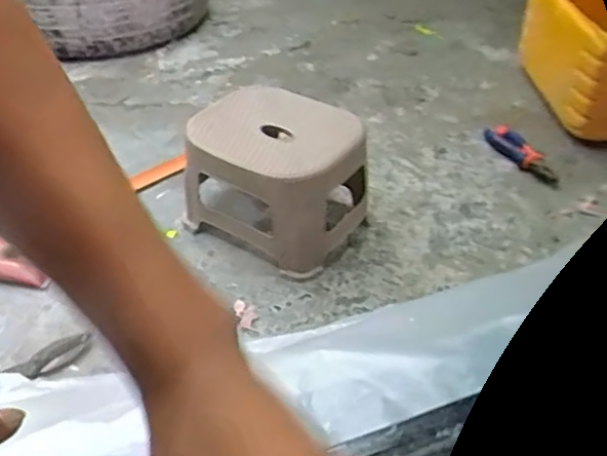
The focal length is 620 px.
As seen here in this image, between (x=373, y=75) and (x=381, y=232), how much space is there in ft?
2.023

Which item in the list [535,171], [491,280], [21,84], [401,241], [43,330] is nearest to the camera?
[21,84]

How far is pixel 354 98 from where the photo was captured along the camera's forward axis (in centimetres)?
148.1

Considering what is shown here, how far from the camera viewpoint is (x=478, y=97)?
1.502m

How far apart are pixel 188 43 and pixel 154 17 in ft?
0.339

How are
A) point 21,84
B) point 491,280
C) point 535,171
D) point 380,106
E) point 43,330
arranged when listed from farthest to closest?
point 380,106, point 535,171, point 43,330, point 491,280, point 21,84

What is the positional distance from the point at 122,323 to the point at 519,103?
1.416 metres

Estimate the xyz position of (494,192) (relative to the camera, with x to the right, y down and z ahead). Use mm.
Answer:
(360, -67, 1160)

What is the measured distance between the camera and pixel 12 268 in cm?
94.8

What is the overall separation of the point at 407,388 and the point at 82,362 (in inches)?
19.41

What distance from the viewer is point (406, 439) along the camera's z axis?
0.471 m

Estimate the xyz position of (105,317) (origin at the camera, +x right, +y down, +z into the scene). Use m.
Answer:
(-0.080, 0.036, 0.249)

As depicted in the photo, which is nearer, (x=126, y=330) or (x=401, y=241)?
(x=126, y=330)

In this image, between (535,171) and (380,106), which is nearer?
(535,171)

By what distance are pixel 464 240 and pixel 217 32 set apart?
101.7cm

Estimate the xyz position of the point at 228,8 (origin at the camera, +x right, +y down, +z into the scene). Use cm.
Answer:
(-22.8, -66.3, 186.4)

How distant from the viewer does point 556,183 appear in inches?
46.41

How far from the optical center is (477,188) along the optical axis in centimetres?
117.1

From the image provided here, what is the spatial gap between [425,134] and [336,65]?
1.270ft

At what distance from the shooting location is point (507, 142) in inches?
49.98

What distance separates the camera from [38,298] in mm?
924

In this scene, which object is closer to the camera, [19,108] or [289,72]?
[19,108]

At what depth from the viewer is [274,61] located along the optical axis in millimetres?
1591
